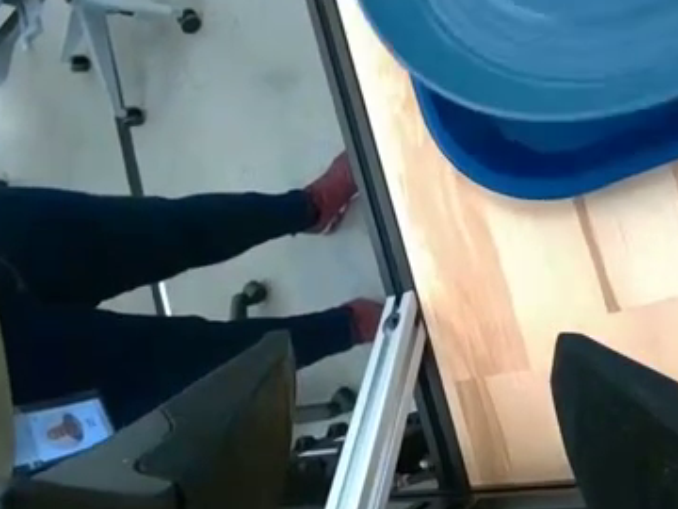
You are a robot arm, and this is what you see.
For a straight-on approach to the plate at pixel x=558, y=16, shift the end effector 7.4 cm right and 6.2 cm up.
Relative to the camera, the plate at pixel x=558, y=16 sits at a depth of 28.2 cm.
